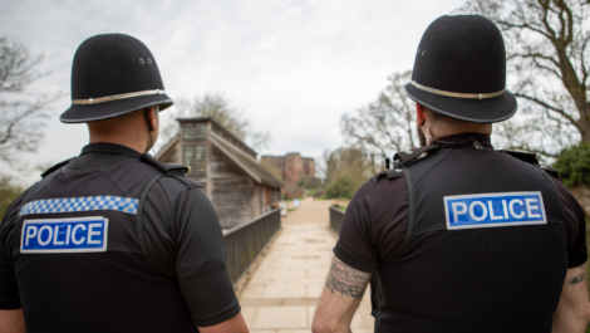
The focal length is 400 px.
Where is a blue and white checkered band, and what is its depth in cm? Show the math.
Pixel: (80, 205)
Endpoints: (20, 209), (138, 202)
Apparent size = √((138 − 20)² + (209 − 202)²) = 118 px
True size ≈ 26.6 cm
Depth = focal length × true size / apparent size = 400 × 26.6 / 118 = 90.2 cm
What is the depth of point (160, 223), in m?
0.90
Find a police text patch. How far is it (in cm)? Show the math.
Pixel: (493, 210)
Endpoints: (445, 211), (544, 207)
Apparent size = √((544 − 445)² + (211 − 207)²) = 99 px
True size ≈ 22.0 cm
Depth = focal length × true size / apparent size = 400 × 22.0 / 99 = 88.9 cm
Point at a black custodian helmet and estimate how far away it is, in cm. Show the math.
Pixel: (462, 69)
Endpoints: (443, 16), (482, 122)
Apparent size = √((482 − 443)² + (122 − 16)²) = 113 px
True size ≈ 27.4 cm
Depth = focal length × true size / apparent size = 400 × 27.4 / 113 = 97.0 cm
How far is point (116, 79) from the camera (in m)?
1.01
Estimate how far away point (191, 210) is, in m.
0.93
